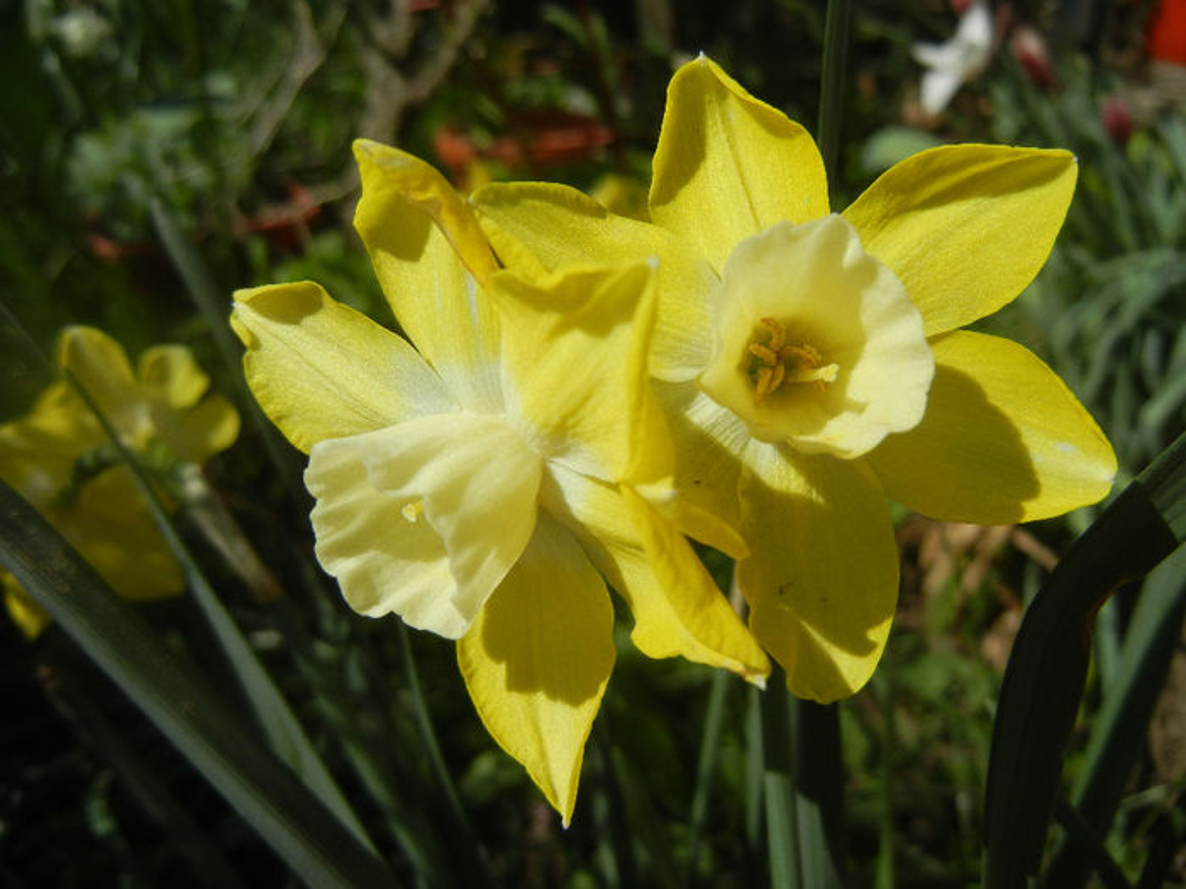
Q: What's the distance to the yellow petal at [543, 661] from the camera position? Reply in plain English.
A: About 160 mm from the camera.
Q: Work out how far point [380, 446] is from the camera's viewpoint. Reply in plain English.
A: That's 152 mm.
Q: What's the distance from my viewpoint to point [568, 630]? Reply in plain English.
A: Approximately 160 mm.
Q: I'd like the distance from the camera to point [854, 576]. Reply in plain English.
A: Depth: 154 mm.
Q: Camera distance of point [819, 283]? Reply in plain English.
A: It's roughly 147 mm from the lens.
